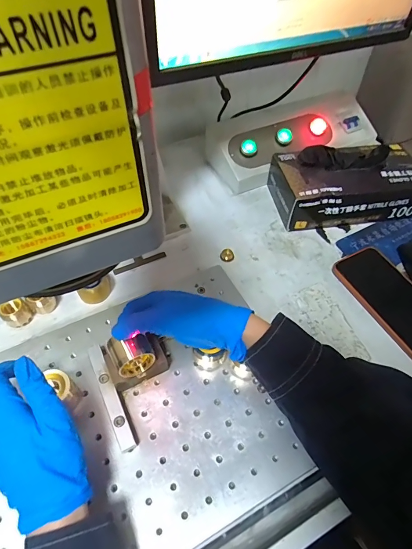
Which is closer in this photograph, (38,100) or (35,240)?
(38,100)

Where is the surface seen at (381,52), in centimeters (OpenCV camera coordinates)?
(42.8, -54.1, 82.3)

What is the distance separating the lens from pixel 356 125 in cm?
63.4

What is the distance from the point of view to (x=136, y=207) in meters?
0.11

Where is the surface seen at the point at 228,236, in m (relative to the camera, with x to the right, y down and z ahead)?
(0.035, -0.059, 0.528)

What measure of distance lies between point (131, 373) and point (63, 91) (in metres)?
0.32

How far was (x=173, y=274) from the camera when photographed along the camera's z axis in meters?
0.48

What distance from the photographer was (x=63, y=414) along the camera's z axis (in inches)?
10.96

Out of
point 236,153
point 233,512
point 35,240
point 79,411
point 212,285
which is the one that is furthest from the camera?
point 236,153

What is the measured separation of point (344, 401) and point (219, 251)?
0.872ft

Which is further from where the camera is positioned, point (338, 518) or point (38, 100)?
point (338, 518)

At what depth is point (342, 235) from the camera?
0.53 m

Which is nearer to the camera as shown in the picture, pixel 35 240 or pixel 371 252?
pixel 35 240

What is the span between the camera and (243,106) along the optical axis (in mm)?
828

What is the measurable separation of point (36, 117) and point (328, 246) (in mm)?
492

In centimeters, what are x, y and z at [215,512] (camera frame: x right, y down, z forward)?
(0.9, 21.6, 30.6)

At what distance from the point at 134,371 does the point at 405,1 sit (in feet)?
2.00

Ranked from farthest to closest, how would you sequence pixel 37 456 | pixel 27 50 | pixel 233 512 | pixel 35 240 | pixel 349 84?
pixel 349 84, pixel 233 512, pixel 37 456, pixel 35 240, pixel 27 50

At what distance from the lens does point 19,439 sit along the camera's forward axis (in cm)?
26.6

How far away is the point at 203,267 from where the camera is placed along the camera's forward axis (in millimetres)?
489

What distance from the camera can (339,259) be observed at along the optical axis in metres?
0.50

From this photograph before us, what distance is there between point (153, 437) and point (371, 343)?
0.929 ft

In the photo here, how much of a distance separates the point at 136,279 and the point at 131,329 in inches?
6.02
